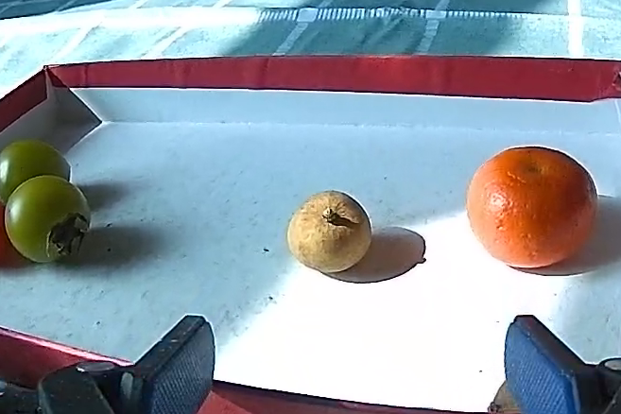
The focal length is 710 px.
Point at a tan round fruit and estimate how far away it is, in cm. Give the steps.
Location: (328, 229)
Endpoints: (301, 262), (359, 204)
Span in pixels = √((359 - 301)² + (262 - 204)²) = 82 px
Actual span ≈ 2.8 cm
Distance from the camera = focal length × actual span / span in pixels = 710 × 2.8 / 82 = 24.2 cm
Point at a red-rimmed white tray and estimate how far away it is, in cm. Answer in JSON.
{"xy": [380, 365], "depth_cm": 20.9}
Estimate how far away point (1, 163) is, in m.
0.28
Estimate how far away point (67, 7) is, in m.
0.61
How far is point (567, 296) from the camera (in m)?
0.22
